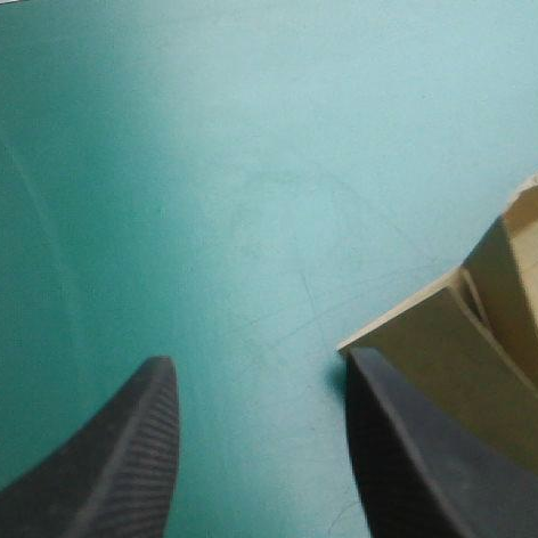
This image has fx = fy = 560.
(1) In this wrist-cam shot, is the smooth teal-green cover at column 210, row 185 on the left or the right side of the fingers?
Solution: left
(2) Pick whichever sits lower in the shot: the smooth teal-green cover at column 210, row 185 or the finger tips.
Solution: the finger tips
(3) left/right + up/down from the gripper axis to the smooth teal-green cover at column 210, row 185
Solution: left 32 millimetres, then down 34 millimetres
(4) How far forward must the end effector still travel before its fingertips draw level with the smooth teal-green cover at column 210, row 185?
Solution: 308 millimetres
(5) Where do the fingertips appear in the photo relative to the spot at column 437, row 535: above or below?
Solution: above
